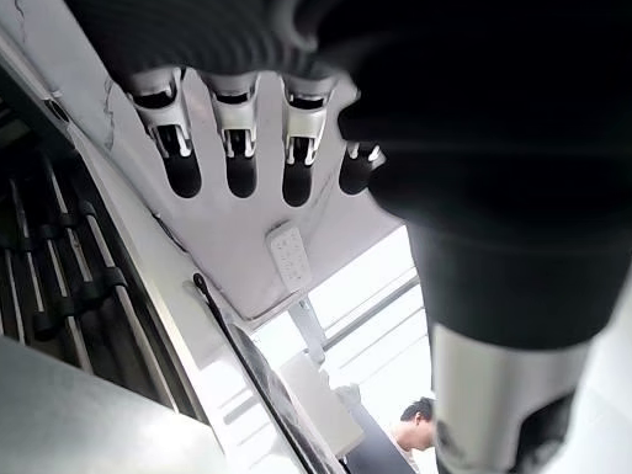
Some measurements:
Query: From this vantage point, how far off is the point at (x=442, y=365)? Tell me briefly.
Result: 79 mm.
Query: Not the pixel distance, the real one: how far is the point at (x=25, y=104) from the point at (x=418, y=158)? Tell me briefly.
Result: Looks like 382 mm.
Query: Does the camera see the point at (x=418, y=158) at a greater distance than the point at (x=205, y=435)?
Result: No
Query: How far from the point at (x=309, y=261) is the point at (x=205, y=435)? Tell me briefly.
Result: My estimate is 844 mm.
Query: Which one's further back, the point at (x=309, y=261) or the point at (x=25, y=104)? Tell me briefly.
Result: The point at (x=309, y=261) sits farther back.
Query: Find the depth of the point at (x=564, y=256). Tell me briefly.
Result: The camera is 62 mm from the point at (x=564, y=256).
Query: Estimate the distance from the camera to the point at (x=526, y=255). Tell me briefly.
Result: The point at (x=526, y=255) sits about 63 mm away.
